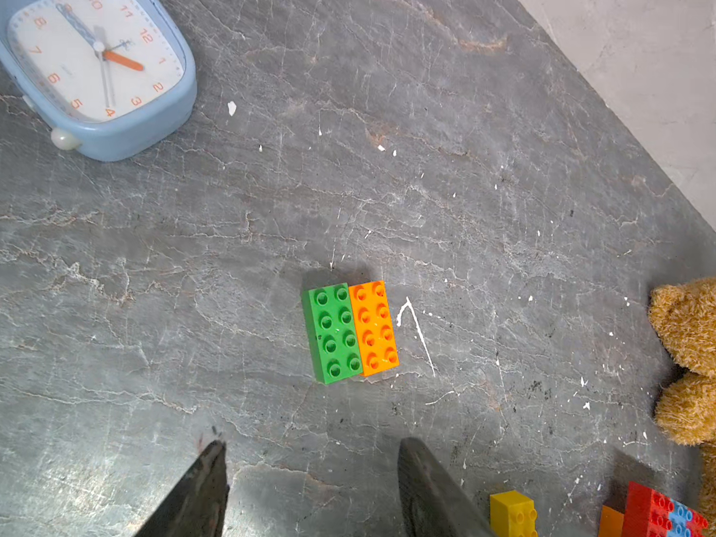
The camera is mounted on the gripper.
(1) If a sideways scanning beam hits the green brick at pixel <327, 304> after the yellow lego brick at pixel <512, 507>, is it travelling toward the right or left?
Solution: left
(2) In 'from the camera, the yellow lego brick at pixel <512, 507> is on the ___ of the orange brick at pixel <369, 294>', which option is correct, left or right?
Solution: right
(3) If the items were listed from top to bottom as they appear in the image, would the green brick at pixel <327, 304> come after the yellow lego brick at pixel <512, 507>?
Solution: no
